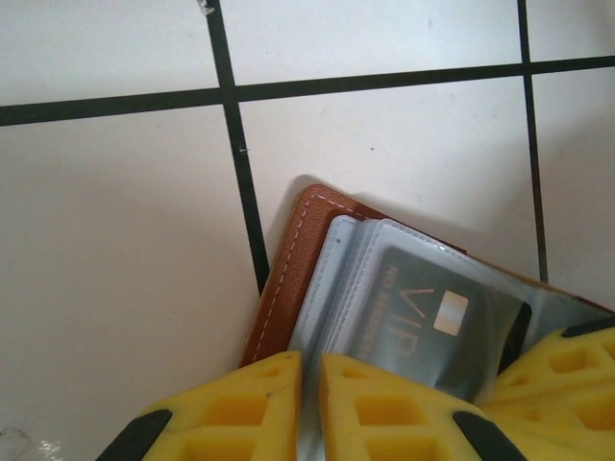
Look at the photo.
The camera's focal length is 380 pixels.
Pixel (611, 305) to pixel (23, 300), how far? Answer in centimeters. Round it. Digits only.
19
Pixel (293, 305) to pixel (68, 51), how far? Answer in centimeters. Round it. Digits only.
8
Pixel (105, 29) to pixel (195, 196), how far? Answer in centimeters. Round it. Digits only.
4
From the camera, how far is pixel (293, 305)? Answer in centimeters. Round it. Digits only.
10
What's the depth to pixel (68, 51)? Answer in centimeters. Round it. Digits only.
8
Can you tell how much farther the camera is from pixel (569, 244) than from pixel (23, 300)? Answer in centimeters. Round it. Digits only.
6
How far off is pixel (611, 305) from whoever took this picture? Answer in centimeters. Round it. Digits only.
15
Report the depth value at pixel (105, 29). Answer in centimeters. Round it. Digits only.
8
